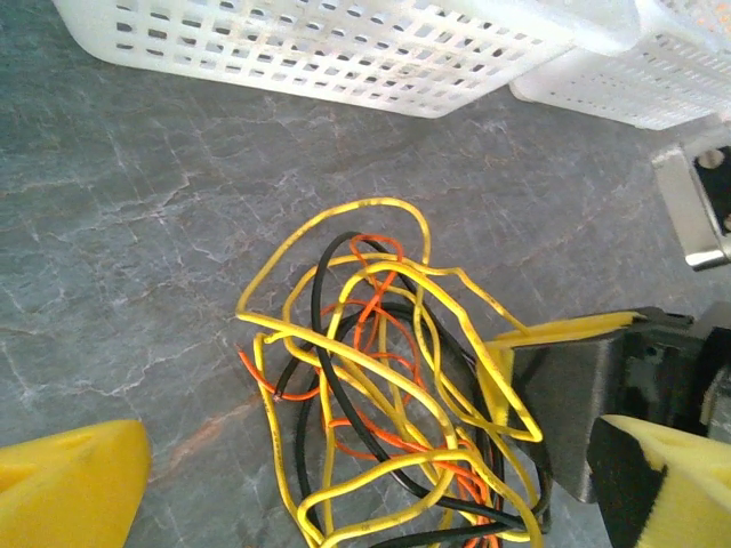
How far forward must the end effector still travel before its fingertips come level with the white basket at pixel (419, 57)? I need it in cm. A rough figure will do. Roughly 15cm.
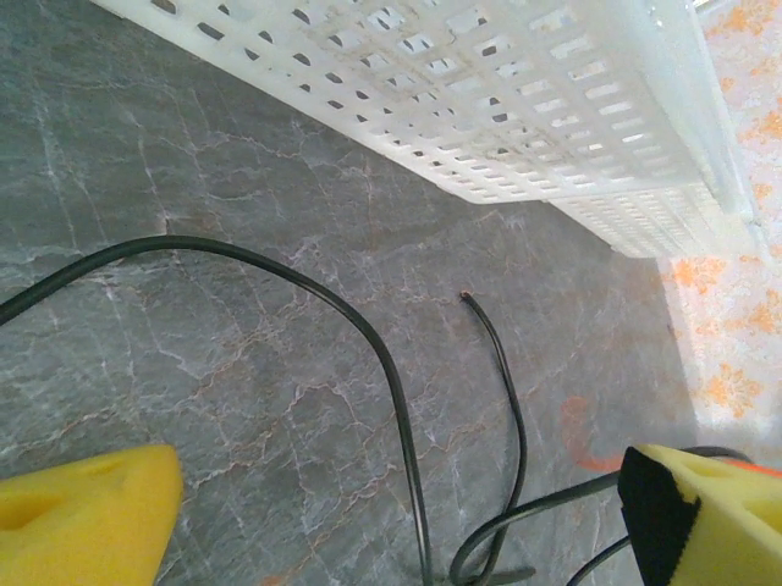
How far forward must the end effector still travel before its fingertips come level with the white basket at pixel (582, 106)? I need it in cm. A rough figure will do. Roughly 6cm.
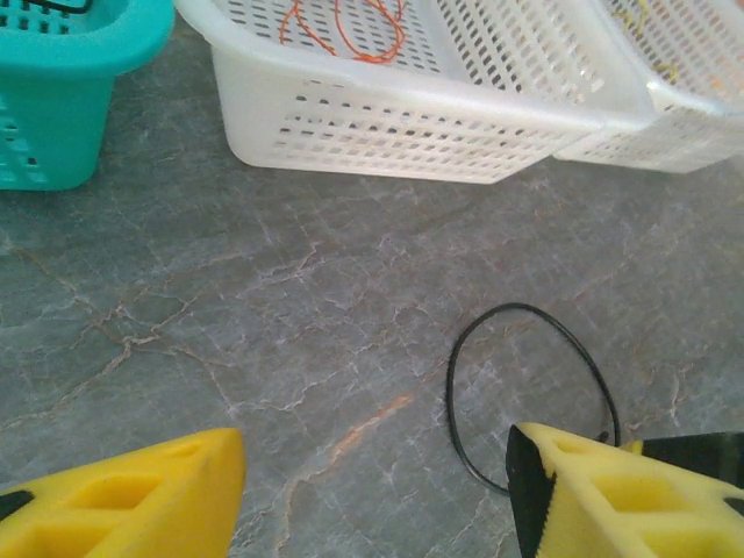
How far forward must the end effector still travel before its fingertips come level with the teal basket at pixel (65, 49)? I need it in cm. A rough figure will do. Roughly 6cm.
